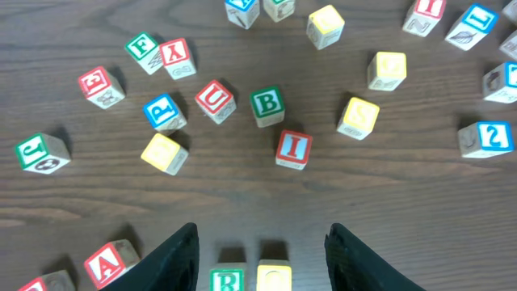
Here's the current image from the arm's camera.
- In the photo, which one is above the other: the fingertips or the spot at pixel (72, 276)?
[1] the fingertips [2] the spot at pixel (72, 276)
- [1] the fingertips
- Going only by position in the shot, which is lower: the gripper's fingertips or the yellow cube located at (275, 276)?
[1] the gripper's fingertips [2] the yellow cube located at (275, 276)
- [2] the yellow cube located at (275, 276)
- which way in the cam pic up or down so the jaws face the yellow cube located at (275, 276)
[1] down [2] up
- [1] down
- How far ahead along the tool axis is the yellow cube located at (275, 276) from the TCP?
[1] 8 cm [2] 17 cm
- [1] 8 cm
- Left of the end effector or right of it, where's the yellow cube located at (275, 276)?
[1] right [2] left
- [1] right
